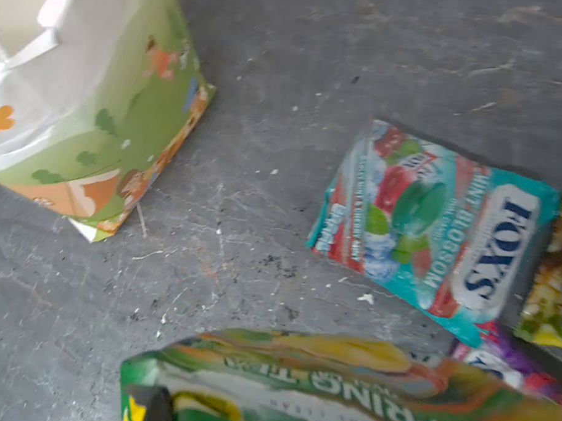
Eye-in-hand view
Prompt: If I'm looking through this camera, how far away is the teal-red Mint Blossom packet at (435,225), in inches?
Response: The teal-red Mint Blossom packet at (435,225) sits about 14.3in away.

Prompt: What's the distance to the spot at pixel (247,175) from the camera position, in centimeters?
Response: Looks like 42.0cm.

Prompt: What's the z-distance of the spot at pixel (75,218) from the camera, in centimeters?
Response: Estimated at 35.1cm.

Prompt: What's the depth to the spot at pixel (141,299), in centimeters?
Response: The spot at pixel (141,299) sits about 38.6cm away.

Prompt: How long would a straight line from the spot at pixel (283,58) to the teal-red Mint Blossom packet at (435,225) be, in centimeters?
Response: approx 22.1cm

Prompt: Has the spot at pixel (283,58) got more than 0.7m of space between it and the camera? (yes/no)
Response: No

